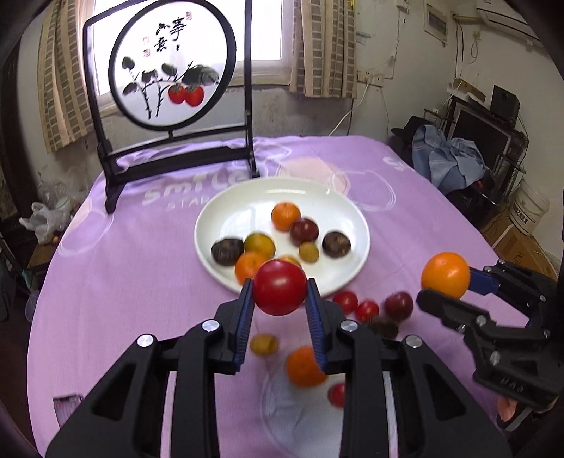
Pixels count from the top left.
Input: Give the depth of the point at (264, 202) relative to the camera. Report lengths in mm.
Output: 383 mm
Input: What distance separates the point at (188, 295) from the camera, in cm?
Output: 25.5 cm
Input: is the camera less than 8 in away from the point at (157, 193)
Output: no
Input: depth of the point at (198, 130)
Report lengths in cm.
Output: 40.2 cm
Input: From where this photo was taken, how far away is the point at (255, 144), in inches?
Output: 22.4 in
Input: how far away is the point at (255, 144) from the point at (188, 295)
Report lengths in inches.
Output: 17.9 in
